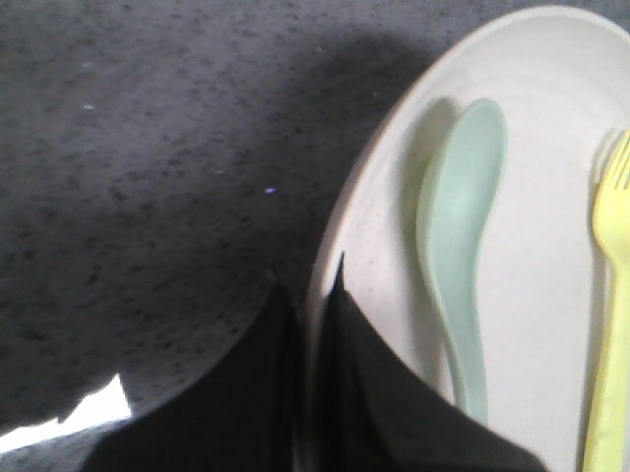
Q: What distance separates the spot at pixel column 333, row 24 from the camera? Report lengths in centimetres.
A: Around 23.3 centimetres.
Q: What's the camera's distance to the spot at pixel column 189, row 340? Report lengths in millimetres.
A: Around 179 millimetres.
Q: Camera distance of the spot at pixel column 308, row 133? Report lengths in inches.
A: Around 8.6 inches.
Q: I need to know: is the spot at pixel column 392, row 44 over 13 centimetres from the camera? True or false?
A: True.
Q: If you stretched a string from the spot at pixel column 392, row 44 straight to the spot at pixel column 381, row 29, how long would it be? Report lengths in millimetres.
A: Around 10 millimetres.
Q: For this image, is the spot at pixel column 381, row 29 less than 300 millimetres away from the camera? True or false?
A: True.
